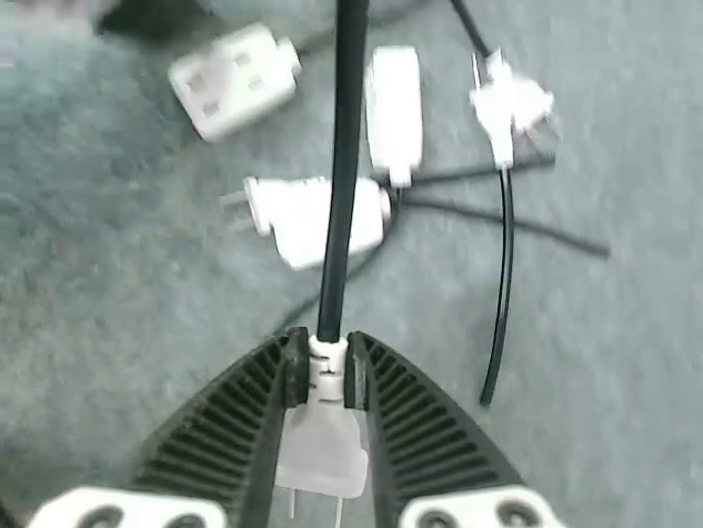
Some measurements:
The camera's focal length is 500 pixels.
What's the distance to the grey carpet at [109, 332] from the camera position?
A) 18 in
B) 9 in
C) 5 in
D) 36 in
B
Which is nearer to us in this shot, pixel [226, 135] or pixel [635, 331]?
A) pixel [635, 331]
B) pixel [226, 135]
B
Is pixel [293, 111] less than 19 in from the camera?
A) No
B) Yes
B
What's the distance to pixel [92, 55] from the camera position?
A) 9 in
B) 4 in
A
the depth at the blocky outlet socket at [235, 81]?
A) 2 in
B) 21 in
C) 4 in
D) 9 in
D
